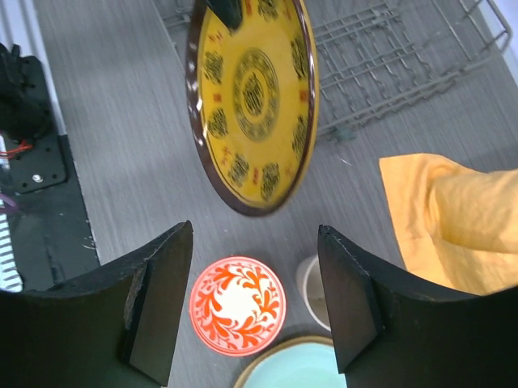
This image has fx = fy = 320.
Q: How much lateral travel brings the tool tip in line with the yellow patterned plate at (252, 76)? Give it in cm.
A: left: 0.2cm
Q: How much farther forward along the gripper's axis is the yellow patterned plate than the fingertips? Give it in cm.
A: approximately 9.7cm
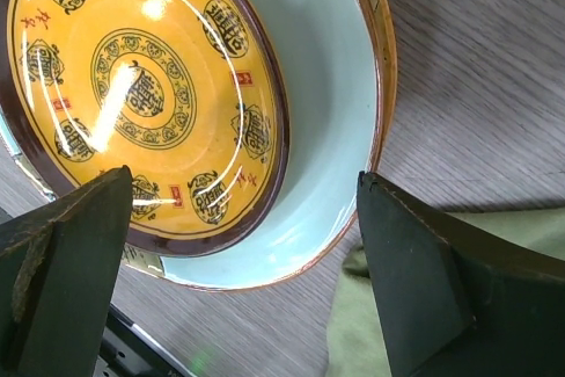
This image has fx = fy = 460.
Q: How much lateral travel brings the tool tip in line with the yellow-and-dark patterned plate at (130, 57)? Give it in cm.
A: left: 4.7cm
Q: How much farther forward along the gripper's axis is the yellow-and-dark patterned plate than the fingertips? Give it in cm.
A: approximately 6.0cm
